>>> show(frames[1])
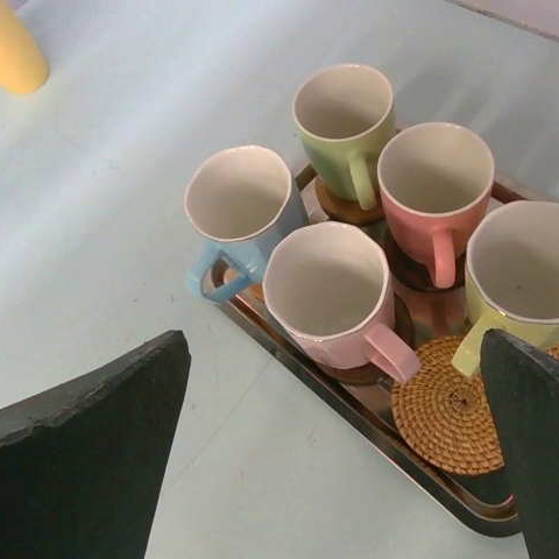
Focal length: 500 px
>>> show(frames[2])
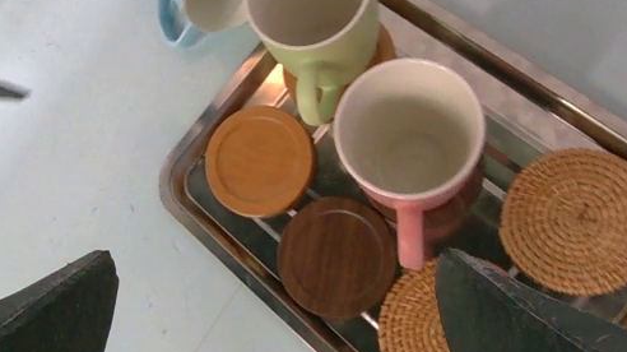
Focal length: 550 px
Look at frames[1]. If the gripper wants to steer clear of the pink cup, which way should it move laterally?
left
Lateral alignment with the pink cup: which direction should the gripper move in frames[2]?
right
